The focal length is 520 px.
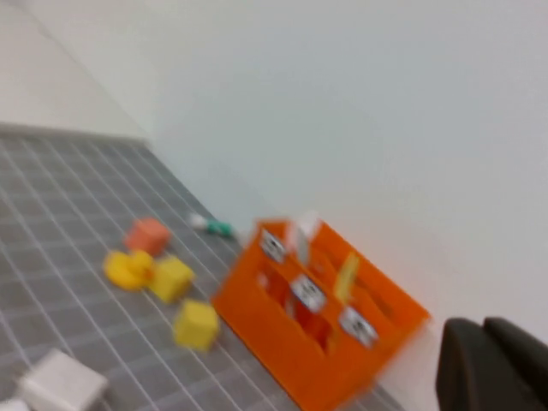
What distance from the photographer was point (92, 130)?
2.728ft

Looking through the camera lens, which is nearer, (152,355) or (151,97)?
(152,355)

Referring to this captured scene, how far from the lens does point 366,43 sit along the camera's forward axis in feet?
2.15

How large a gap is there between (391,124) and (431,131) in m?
0.05

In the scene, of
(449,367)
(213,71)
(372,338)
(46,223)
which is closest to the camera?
(449,367)

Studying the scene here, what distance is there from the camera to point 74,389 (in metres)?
0.41

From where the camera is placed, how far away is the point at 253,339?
1.986 ft

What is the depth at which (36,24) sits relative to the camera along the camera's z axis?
1.11m

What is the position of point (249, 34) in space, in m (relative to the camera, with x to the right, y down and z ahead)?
(-0.033, -0.270, 0.772)

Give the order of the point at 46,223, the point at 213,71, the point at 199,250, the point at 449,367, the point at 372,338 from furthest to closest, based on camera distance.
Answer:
the point at 213,71
the point at 199,250
the point at 46,223
the point at 372,338
the point at 449,367

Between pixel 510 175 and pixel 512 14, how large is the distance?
0.561 ft

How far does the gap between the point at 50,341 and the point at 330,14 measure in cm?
51.3

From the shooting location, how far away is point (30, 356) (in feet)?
1.47

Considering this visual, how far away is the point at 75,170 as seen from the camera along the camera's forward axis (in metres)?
0.72

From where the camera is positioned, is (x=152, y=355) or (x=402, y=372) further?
(x=402, y=372)

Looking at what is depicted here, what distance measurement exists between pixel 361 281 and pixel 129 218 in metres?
0.31

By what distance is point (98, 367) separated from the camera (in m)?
0.47

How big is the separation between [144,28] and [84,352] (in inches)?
25.03

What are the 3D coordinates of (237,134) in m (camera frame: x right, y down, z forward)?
(-0.053, -0.127, 0.796)

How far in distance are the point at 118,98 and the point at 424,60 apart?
58.8cm

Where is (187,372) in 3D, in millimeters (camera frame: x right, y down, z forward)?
(-84, 156, 520)

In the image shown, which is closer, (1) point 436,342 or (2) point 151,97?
(1) point 436,342

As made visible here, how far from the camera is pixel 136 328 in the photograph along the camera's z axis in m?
0.53
